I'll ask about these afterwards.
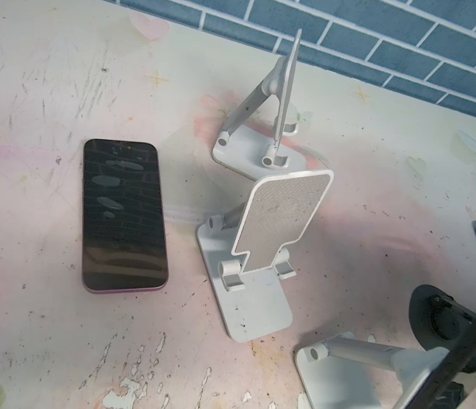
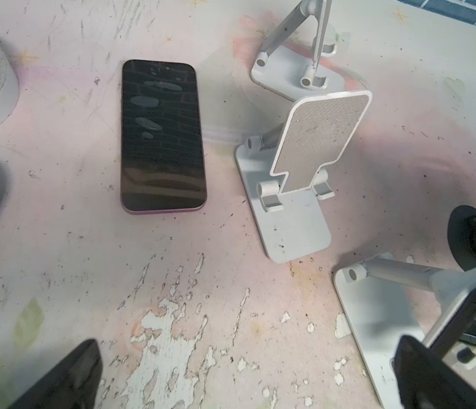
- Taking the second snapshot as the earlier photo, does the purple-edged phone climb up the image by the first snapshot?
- No.
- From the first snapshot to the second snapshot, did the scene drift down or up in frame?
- Up.
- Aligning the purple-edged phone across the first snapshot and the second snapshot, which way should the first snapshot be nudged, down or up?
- Up.
